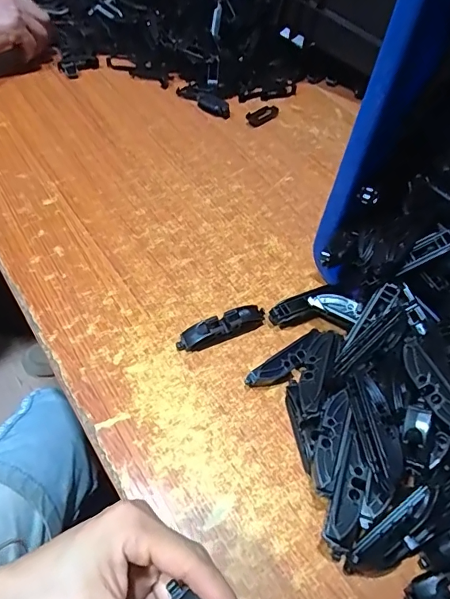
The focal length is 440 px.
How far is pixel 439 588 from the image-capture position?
275 mm

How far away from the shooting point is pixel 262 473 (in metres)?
0.325

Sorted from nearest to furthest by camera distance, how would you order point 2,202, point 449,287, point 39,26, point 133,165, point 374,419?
point 374,419
point 449,287
point 2,202
point 133,165
point 39,26

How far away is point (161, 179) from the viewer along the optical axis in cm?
51.5

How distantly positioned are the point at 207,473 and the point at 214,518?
0.030 metres

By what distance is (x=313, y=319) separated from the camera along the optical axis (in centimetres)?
41.1

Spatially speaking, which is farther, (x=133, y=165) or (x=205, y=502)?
(x=133, y=165)

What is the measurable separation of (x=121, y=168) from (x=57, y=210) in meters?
0.096

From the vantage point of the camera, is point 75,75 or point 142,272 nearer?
point 142,272

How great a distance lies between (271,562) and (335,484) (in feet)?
0.216

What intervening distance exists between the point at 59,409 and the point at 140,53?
51.6cm

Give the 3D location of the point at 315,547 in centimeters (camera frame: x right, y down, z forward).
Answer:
(6.1, 16.7, 29.9)

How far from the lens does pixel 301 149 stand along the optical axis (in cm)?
58.0

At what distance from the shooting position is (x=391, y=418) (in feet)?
0.998

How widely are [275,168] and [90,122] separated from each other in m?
0.247

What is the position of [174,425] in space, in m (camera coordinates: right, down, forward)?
(-0.039, 0.097, 0.341)

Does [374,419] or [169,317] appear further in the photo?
[169,317]

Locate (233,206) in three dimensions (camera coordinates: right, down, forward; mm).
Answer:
(9, -105, 499)

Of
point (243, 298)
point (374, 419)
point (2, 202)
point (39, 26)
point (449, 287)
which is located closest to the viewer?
point (374, 419)

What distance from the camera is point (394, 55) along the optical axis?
10.63 inches

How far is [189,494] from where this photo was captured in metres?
0.312

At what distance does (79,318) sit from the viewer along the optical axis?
0.390 metres

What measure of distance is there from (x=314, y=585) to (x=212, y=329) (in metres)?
0.196
